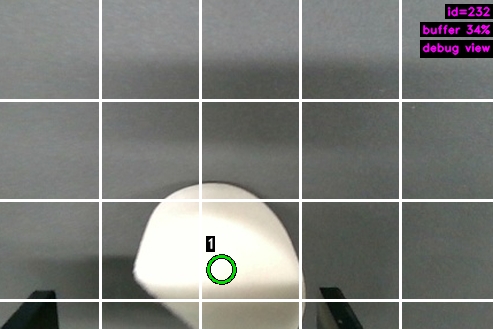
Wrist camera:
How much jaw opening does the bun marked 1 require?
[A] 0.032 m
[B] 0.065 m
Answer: [B] 0.065 m
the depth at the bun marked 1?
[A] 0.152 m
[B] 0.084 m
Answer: [A] 0.152 m
